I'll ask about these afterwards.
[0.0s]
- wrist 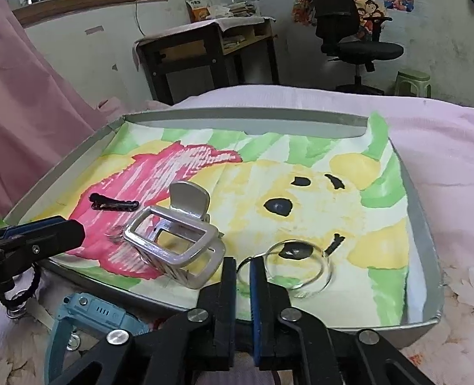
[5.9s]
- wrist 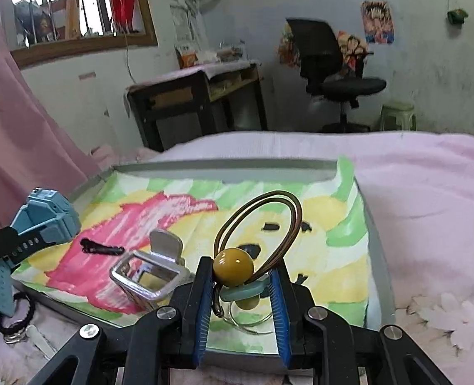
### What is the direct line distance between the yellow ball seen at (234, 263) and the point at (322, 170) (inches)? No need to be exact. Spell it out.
nine inches

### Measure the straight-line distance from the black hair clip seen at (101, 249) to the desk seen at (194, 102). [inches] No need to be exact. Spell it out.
thirty-five inches

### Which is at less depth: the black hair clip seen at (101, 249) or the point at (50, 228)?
the point at (50, 228)

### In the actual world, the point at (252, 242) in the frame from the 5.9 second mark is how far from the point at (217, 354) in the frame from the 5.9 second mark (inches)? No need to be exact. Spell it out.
five inches

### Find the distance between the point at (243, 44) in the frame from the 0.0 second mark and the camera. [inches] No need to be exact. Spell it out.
forty-six inches

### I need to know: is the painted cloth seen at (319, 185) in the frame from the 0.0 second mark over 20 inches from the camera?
no

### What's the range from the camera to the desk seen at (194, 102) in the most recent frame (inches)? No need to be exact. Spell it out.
forty inches

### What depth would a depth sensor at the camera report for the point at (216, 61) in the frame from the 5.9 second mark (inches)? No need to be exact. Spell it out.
fifty-eight inches

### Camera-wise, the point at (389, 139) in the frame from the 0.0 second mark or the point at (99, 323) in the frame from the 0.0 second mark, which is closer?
the point at (99, 323) in the frame from the 0.0 second mark

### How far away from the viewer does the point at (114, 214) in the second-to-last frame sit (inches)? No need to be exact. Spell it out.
nine inches

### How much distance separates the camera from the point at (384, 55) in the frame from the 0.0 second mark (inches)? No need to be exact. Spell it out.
forty-eight inches

